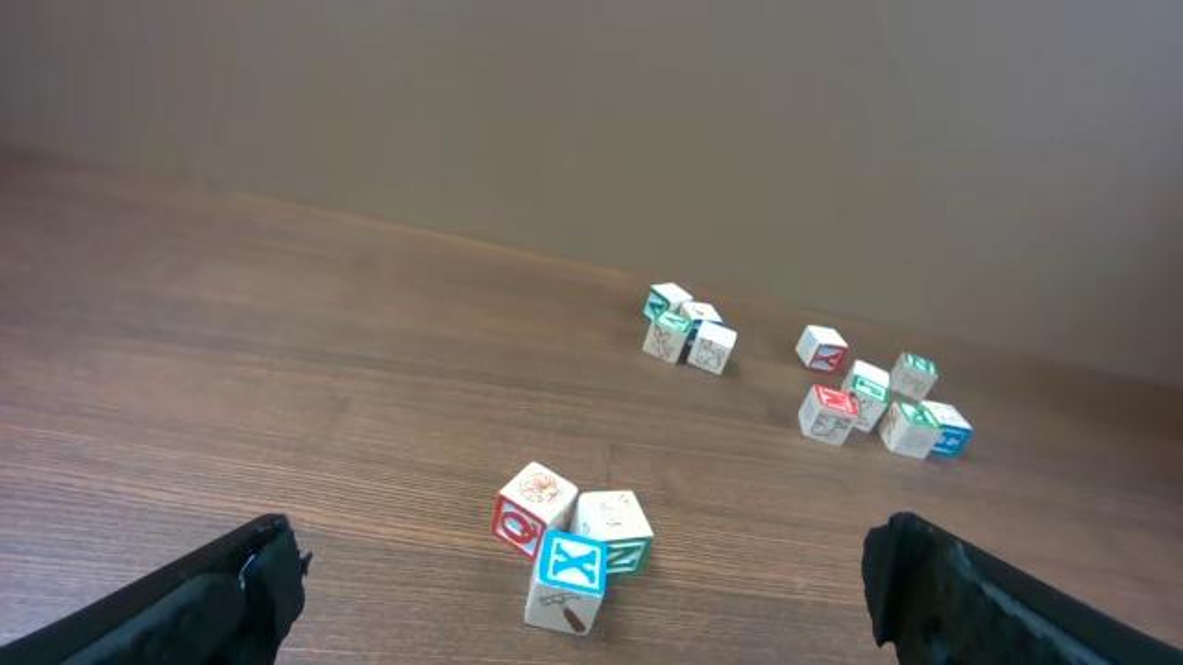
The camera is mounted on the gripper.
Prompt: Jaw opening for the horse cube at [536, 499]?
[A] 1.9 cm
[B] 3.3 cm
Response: [B] 3.3 cm

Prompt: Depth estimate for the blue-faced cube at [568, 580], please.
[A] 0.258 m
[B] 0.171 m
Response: [A] 0.258 m

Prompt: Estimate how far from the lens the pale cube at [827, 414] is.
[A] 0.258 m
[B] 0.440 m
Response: [B] 0.440 m

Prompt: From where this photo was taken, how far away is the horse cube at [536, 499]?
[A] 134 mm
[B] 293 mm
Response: [B] 293 mm

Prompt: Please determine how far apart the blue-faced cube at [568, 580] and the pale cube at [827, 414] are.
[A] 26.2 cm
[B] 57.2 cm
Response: [A] 26.2 cm

